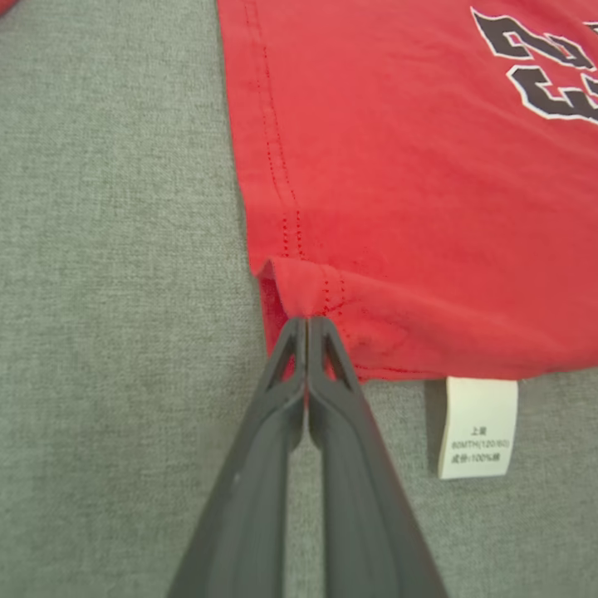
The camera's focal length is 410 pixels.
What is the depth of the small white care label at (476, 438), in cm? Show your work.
Real size ≈ 3.0 cm
Edge pixels: (473, 477), (483, 380)
Size in the image = √((483 - 473)² + (477 - 380)²) = 98 px
Distance from the camera = focal length × real size / size in the image = 410 × 3.0 / 98 = 12.6 cm
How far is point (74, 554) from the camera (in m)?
0.097
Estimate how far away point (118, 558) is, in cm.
9.9
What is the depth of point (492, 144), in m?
0.175
